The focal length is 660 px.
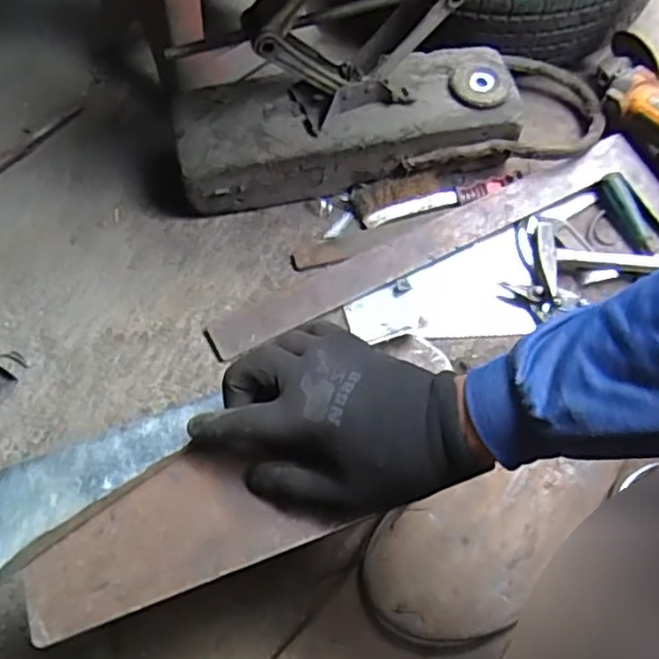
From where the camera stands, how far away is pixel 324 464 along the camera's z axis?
41.7 cm

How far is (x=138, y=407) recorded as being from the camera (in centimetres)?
76.0

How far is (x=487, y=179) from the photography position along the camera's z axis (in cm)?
88.8

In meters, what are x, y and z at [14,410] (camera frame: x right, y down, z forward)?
(-0.347, 0.093, 0.754)

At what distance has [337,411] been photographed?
1.344 ft

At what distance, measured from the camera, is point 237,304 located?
81.5 cm

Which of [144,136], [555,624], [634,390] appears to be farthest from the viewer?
[144,136]

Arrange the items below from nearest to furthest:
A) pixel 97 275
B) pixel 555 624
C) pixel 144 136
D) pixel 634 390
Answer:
1. pixel 634 390
2. pixel 555 624
3. pixel 97 275
4. pixel 144 136

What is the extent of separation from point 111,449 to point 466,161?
2.021 feet

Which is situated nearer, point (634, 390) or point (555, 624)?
point (634, 390)

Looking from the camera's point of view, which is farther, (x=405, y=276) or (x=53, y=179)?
(x=53, y=179)

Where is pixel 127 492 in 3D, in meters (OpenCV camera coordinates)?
(-0.136, 0.113, 0.453)

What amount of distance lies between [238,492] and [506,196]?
0.591 metres

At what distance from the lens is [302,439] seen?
0.411m

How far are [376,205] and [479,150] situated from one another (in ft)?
0.494

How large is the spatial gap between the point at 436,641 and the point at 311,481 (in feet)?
0.896

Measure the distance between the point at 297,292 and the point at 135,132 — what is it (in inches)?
13.52

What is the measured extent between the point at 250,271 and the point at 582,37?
59.7 centimetres

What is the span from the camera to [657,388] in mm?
327

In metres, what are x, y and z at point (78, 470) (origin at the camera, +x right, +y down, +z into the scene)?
(-0.172, 0.100, 0.464)

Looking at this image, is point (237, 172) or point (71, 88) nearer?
point (237, 172)

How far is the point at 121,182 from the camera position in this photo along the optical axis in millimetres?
898

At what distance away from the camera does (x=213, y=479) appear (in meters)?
0.461
